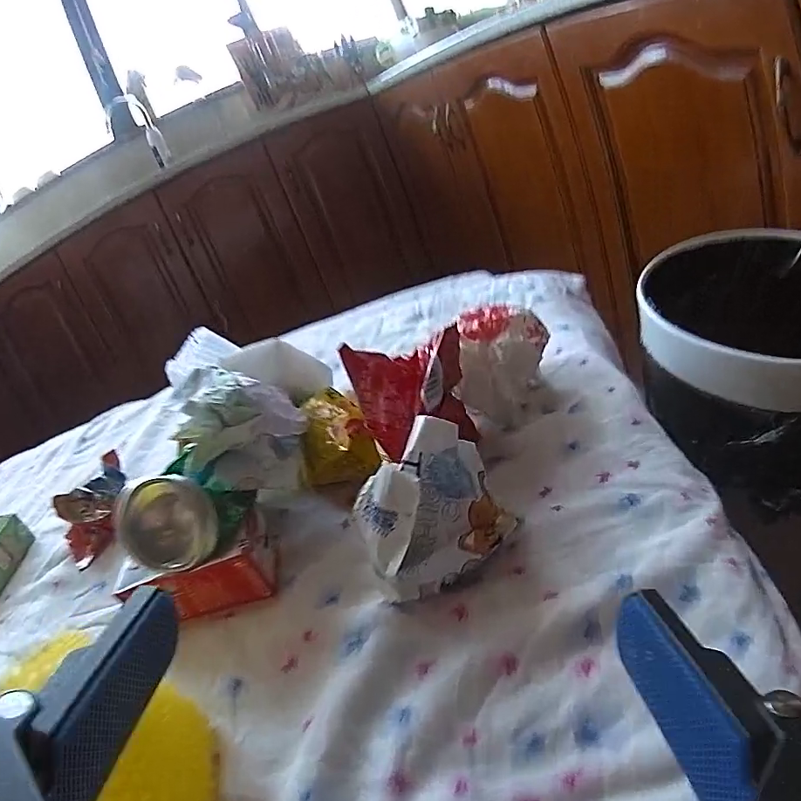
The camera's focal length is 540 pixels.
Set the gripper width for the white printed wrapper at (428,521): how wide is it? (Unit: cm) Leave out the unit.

5.4

